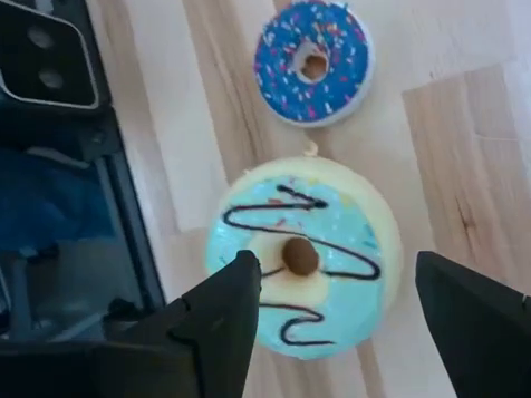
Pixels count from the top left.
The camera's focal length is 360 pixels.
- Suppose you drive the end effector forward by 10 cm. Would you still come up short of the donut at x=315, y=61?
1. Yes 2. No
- 2
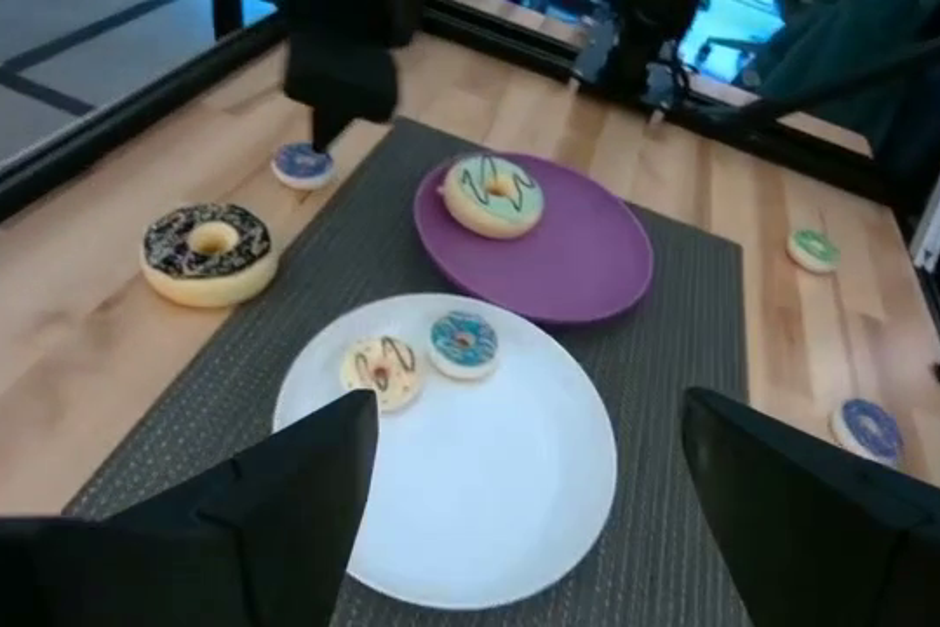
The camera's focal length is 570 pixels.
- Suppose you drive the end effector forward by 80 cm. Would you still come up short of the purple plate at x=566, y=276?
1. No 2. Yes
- 1
